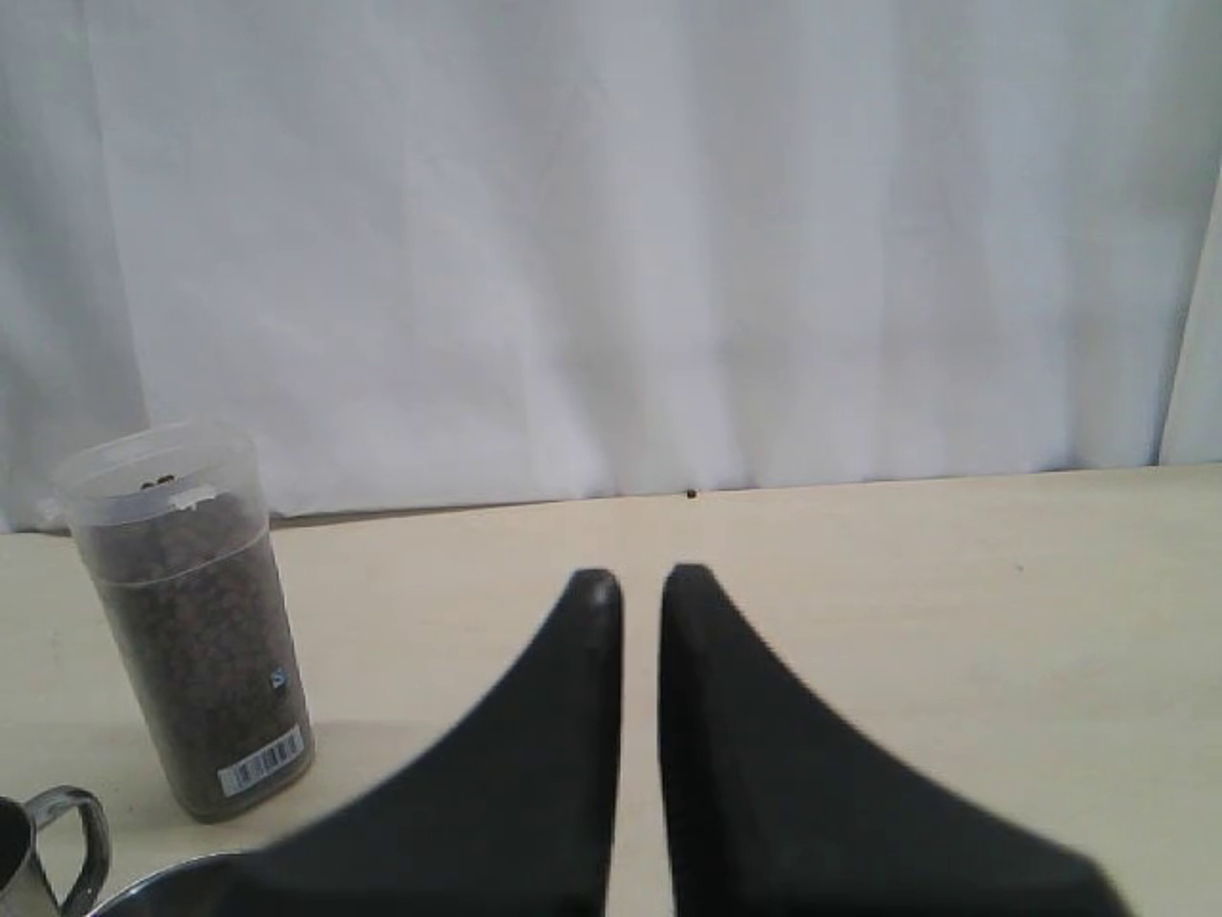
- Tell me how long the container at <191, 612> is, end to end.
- Roughly 181 millimeters.
